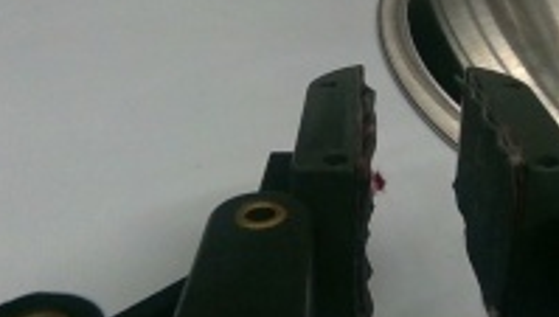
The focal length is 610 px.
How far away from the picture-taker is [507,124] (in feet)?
0.27

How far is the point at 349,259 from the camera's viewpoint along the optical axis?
7.9cm

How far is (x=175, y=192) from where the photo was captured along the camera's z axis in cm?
14.7

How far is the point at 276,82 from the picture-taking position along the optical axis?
171 millimetres

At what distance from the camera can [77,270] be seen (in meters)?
0.14

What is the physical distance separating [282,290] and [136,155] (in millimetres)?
98

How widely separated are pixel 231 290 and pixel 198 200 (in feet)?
0.28

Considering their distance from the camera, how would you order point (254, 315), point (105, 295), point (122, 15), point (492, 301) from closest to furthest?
point (254, 315), point (492, 301), point (105, 295), point (122, 15)

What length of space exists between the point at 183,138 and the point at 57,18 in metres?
0.06

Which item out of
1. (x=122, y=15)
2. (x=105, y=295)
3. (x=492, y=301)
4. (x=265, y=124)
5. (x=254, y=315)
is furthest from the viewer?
(x=122, y=15)

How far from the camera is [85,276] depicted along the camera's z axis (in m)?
0.13

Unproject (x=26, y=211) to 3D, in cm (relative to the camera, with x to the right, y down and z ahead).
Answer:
(-5.5, 1.1, 14.4)

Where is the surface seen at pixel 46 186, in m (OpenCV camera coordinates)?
(-0.053, 0.006, 0.148)

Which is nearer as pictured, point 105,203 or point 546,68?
point 105,203

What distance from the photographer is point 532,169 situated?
71 mm

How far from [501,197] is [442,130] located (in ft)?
0.27

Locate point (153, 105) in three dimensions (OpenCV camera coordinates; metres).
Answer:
(-0.032, -0.014, 0.165)

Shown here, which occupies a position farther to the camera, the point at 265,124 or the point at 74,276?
the point at 265,124

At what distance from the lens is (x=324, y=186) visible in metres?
0.08

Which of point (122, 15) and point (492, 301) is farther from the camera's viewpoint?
point (122, 15)

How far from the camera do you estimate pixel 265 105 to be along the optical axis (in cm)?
16.5

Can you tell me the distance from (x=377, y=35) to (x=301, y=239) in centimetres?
12.8

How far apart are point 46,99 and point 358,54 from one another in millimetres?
86
